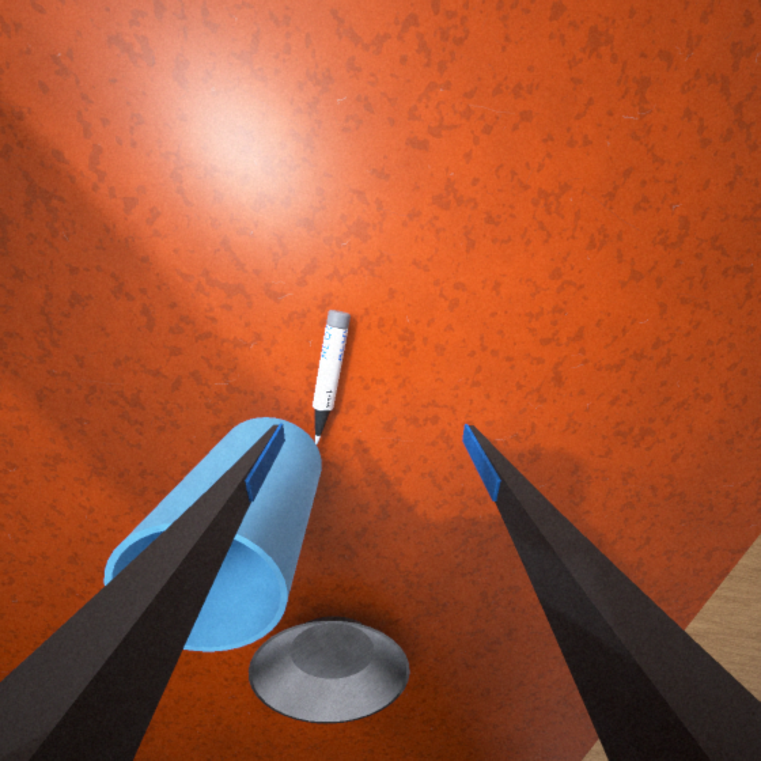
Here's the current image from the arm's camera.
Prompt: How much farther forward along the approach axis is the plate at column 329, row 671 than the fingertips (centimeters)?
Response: Approx. 4.5 cm

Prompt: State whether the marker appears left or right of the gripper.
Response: Left

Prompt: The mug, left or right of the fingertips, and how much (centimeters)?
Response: 4.9 cm to the left

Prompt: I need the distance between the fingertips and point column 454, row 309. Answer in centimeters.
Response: Approx. 10.3 cm

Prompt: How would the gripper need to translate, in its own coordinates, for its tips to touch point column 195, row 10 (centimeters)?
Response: 8.7 cm to the left, 19.1 cm up, 8.0 cm forward

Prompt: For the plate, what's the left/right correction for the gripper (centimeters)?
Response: 4.8 cm to the left

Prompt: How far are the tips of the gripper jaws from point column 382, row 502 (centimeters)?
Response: Approx. 12.2 cm

